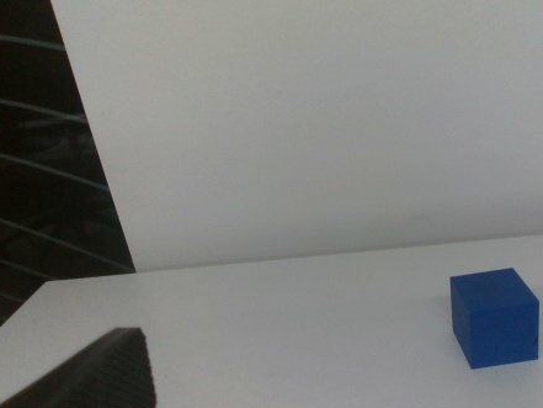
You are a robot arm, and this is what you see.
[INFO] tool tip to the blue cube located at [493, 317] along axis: 23.6cm.
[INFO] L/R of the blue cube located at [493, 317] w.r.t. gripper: Right.
